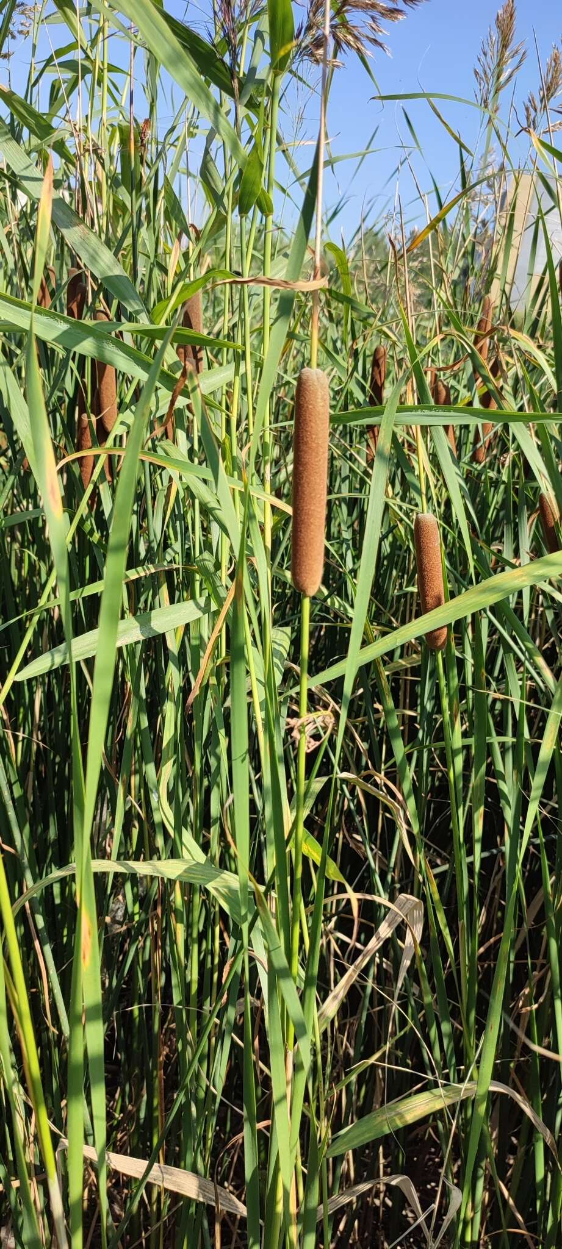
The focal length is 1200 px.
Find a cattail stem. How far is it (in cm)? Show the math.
Pixel: (299, 786)
Edge pixels: (295, 980), (306, 594)
Size in pixels = √((306 - 295)² + (980 - 594)²) = 386 px
True size ≈ 28.8 cm
Depth = focal length × true size / size in pixels = 1200 × 28.8 / 386 = 89.5 cm
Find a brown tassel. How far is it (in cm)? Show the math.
Pixel: (309, 479)
Edge pixels: (306, 593), (313, 369)
Size in pixels = √((313 - 306)² + (593 - 369)²) = 224 px
True size ≈ 15.6 cm
Depth = focal length × true size / size in pixels = 1200 × 15.6 / 224 = 83.6 cm
